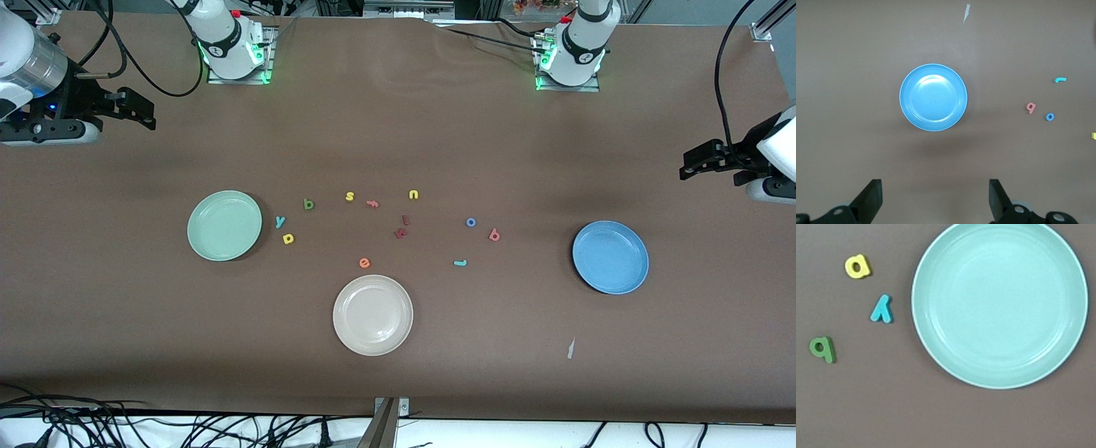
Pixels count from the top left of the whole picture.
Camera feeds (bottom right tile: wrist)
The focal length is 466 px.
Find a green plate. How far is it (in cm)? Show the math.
Position in the image: (1000, 301)
Edge pixels: (911, 300), (1088, 300)
Size in pixels = 1088 - 911 = 177 px
Actual size ~ 20.0 cm
Depth = focal length * actual size / size in pixels = 466 * 20.0 / 177 = 52.7 cm
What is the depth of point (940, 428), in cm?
59.0
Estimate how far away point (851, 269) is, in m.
0.537
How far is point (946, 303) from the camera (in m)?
0.545
